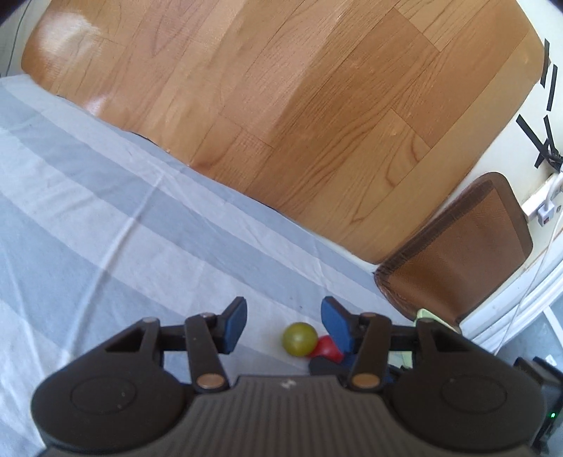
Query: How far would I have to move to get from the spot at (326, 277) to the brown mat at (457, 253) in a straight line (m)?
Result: ~0.30 m
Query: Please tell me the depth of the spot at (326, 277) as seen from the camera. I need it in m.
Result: ~0.34 m
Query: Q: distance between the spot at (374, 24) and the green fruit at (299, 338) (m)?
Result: ~0.36 m
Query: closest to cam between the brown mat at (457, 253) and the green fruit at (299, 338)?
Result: the green fruit
